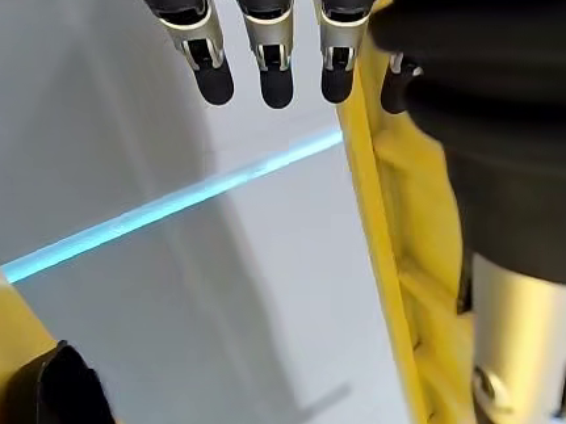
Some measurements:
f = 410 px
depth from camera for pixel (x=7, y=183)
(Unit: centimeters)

about 59.0cm

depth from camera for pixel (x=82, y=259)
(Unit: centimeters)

about 66.9cm

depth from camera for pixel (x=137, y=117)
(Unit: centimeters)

about 62.0cm

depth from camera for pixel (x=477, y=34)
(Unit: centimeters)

about 5.2cm

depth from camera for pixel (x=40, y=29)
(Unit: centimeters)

about 53.3cm

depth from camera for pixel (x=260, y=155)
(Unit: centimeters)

about 72.1cm

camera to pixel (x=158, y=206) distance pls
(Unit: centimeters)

about 68.5cm

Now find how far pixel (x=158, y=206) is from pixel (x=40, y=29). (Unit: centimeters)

about 29.2cm

